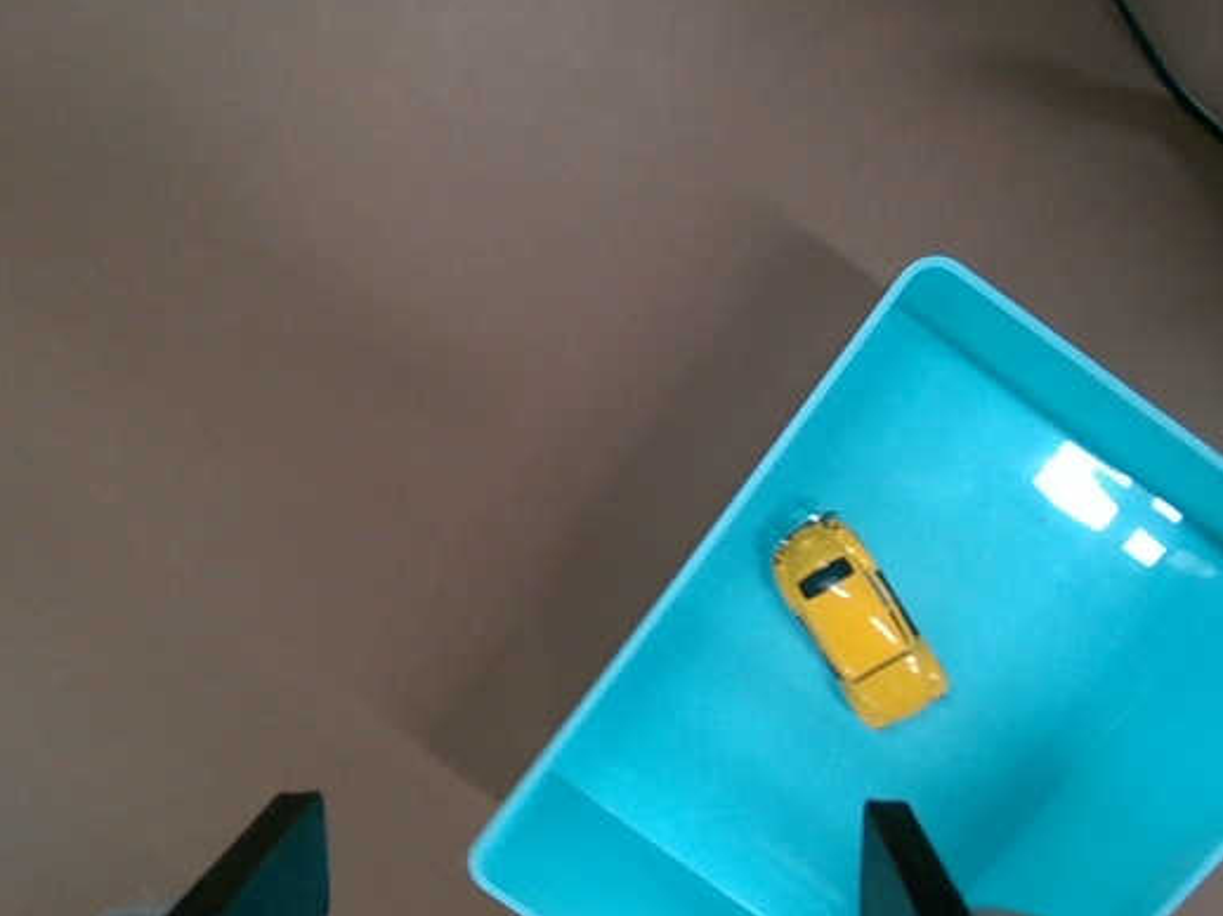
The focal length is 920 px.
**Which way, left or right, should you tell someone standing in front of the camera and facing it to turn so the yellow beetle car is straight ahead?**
left

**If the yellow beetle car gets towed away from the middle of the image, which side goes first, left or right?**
right

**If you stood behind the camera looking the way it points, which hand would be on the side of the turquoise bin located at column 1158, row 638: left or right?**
right

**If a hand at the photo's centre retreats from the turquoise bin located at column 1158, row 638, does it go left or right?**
left

